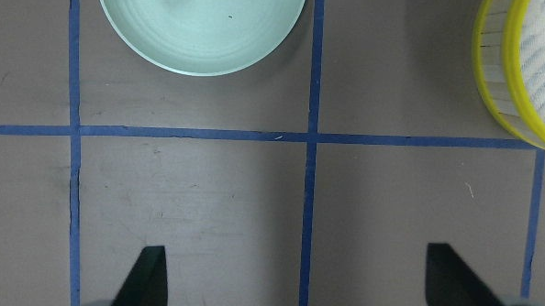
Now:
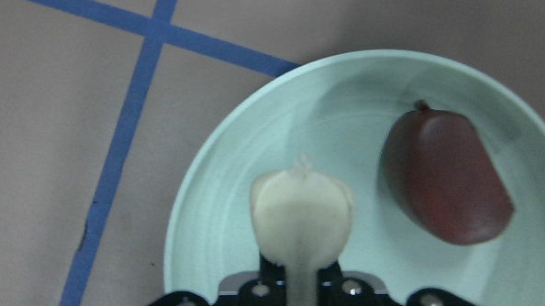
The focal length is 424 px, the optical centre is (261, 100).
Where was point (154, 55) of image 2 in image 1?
out of view
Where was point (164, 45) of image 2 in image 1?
out of view
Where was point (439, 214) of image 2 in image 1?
out of view
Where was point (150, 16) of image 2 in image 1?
out of view
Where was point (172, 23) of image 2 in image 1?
out of view
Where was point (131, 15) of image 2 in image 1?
out of view
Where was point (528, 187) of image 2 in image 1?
out of view
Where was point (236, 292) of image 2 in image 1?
on the gripper
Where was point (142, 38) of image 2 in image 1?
out of view
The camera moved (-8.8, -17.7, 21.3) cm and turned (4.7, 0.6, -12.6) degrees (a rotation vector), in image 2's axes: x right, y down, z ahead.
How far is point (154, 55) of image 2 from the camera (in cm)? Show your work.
Same point in image 1: out of view, so can't triangulate
Estimated depth: about 21.6 cm
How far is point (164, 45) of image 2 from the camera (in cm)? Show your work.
Same point in image 1: out of view, so can't triangulate
Estimated depth: about 21.6 cm
